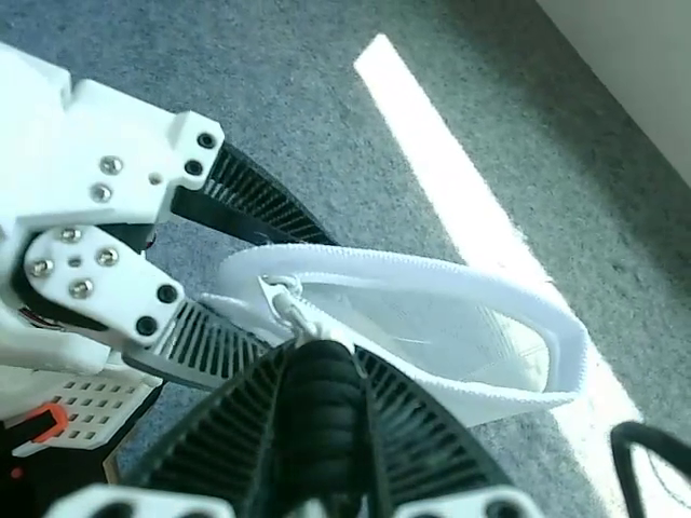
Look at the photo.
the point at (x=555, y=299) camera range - 403mm
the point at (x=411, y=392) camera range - 104mm
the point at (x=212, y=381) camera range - 142mm
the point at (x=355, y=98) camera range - 459mm
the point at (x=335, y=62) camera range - 474mm
